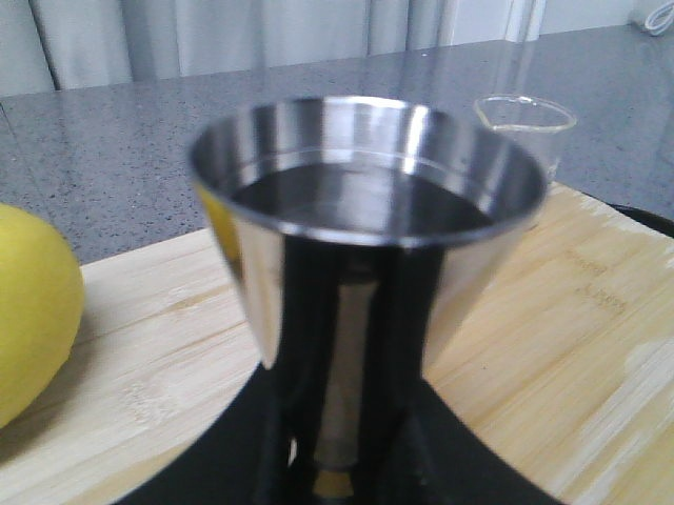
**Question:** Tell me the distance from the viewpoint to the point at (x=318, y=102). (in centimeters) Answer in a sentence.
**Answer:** From the lens, the point at (x=318, y=102) is about 9.9 cm away.

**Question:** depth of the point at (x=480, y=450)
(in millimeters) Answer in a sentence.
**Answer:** Along the camera's viewing axis, the point at (x=480, y=450) is 71 mm out.

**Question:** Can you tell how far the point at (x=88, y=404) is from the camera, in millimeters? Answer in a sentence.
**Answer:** The point at (x=88, y=404) appears at a camera distance of 169 mm.

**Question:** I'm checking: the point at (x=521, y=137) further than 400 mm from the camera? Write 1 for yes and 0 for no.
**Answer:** 0

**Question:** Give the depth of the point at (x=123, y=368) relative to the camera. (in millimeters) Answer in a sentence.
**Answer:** The range from the camera to the point at (x=123, y=368) is 185 mm.

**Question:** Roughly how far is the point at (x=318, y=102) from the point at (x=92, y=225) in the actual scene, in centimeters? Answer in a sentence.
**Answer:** The point at (x=318, y=102) and the point at (x=92, y=225) sit about 24.0 cm from each other.

